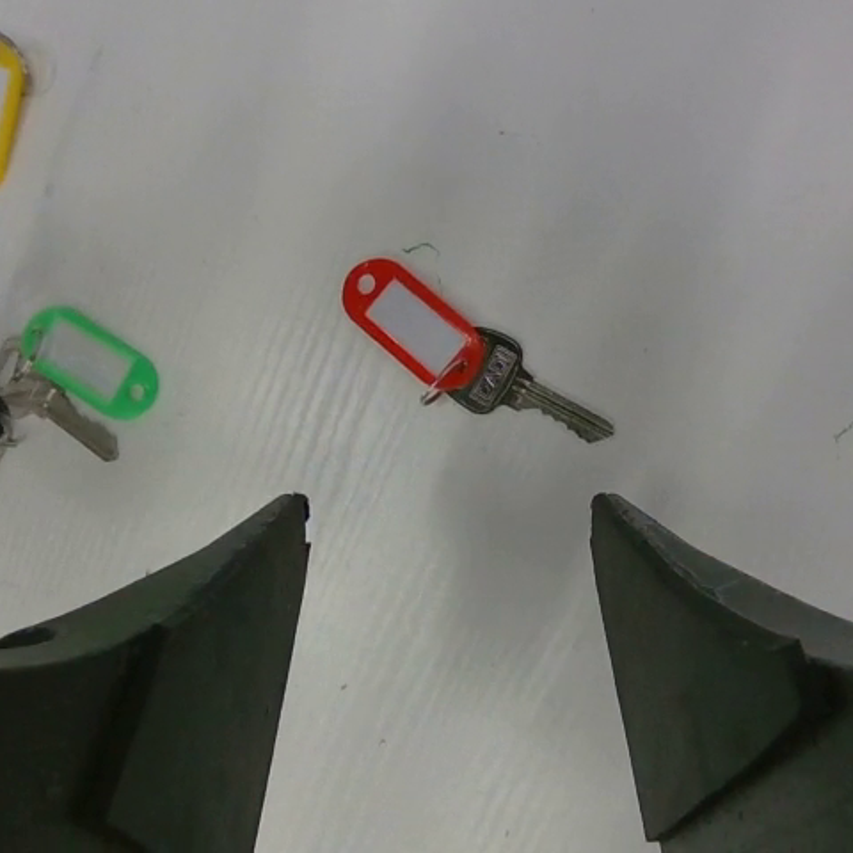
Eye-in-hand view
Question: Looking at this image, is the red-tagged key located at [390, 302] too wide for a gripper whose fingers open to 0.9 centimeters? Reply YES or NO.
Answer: YES

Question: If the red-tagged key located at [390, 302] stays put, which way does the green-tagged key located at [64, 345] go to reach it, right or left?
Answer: right

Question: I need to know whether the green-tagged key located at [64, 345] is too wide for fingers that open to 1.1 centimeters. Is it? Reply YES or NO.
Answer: YES

